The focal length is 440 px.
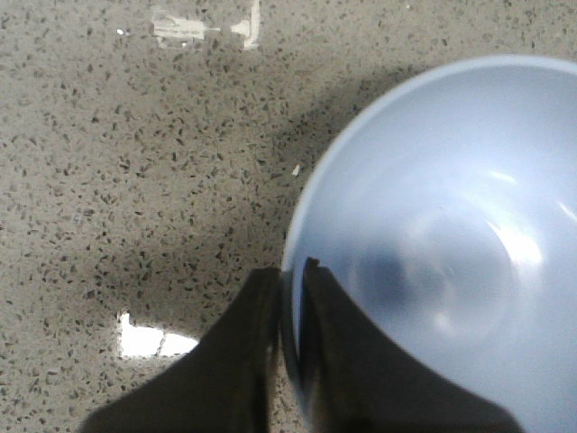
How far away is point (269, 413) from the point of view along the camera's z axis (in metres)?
0.097

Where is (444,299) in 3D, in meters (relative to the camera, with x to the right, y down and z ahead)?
(0.060, 0.039, 0.171)

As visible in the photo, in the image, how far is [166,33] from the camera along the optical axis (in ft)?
0.565

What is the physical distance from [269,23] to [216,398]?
5.85 inches

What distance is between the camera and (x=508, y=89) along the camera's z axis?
0.135 meters

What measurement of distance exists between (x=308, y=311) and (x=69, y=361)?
0.354ft

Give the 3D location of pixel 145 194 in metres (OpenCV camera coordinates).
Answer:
(-0.054, -0.001, 0.168)

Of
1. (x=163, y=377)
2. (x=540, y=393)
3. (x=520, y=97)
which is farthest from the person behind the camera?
(x=540, y=393)

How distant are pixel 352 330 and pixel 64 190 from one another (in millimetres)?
127

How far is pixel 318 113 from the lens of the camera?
0.175m

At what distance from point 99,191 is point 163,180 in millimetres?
24

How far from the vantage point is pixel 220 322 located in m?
0.089

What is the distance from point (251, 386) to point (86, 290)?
0.117m

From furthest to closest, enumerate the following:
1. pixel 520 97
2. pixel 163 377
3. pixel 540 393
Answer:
pixel 540 393, pixel 520 97, pixel 163 377

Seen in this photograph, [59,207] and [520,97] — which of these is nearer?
[520,97]

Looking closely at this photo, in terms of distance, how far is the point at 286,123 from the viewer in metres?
0.174

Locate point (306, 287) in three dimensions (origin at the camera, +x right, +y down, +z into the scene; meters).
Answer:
(0.004, 0.023, 0.110)

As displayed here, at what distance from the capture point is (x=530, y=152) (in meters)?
0.153

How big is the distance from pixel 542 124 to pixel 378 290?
0.079m

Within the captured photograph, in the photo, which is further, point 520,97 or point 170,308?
point 170,308

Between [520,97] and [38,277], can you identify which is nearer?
[520,97]

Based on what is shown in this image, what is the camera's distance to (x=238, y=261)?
0.169 metres

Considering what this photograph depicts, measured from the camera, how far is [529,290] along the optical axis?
169mm
